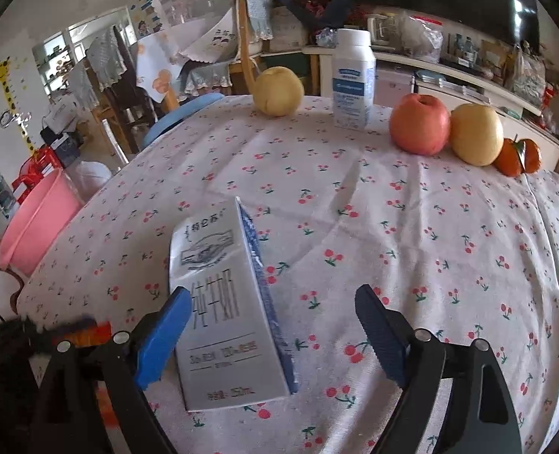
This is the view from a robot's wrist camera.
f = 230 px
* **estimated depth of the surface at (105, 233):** 21.0 cm.
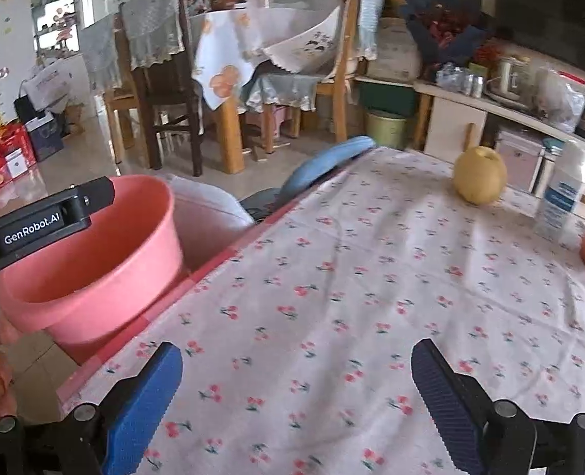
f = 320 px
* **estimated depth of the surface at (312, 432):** 17.3 cm.
